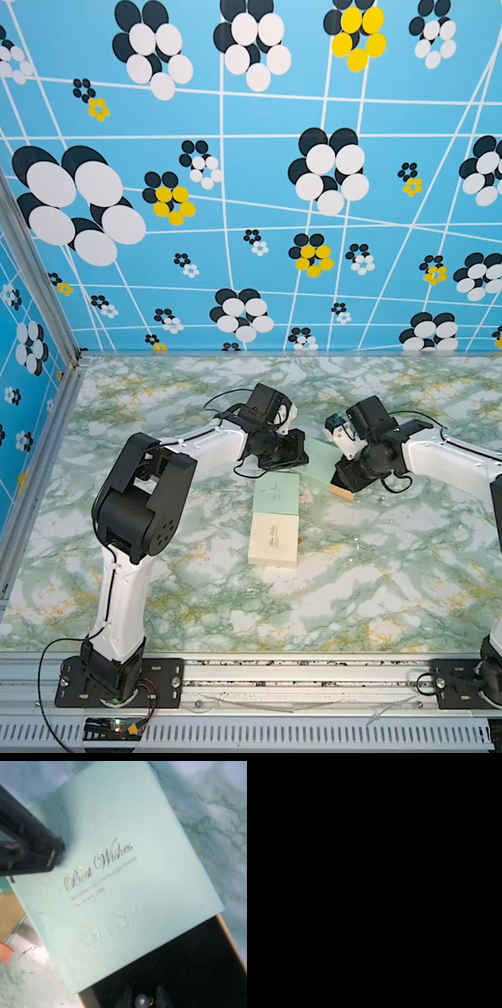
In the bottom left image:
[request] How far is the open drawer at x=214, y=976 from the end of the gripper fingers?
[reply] 42 mm
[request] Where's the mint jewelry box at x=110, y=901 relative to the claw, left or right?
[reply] left
